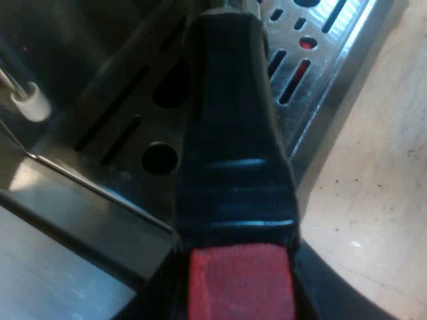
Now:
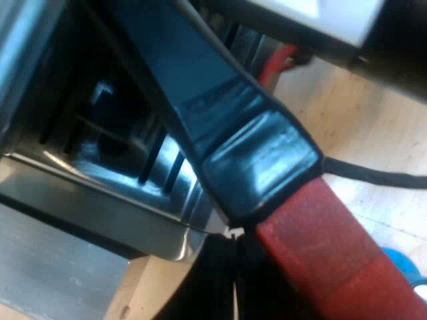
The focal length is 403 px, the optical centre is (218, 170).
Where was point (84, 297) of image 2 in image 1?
out of view
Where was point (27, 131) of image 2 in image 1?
[62, 136]
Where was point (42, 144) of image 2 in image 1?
[76, 151]
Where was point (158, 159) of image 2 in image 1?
hidden
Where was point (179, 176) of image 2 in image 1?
hidden
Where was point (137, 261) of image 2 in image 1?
hidden
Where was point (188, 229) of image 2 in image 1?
hidden
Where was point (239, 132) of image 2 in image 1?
moved
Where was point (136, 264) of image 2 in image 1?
hidden
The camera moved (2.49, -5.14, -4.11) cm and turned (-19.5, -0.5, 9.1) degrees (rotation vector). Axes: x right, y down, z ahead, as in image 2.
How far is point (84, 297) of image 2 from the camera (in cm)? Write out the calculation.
Match in image 1: out of view, so can't triangulate
Estimated depth ≈ 22.8 cm
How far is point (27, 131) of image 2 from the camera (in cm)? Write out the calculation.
Match in image 1: (62, 136)
Lens distortion: small
Without the rotation = (62, 136) rotated by (19.5, 0.5, -9.1) degrees = (38, 17)
Parallax in y = 17 − 131 = -114 px
Pixels from centre = 17 − 170 = -153 px
Depth = (focal length × move down − pixels from centre × move ahead) / parallax = (403 × (-5.14) − (-153) × (-4.11)) / (-114) = (-2071.42 − 628.83) / (-114) = -2700.25 / (-114) = 23.7 cm
